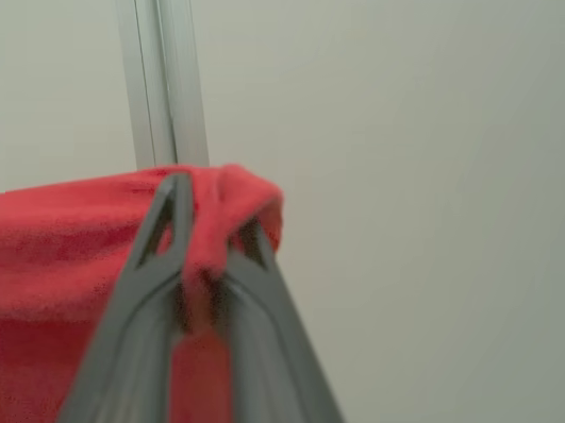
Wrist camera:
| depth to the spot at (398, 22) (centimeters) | 41.4 |
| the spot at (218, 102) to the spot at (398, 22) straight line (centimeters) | 15.9 |
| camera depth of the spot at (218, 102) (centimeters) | 44.4 |
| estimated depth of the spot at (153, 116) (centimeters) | 45.7 |
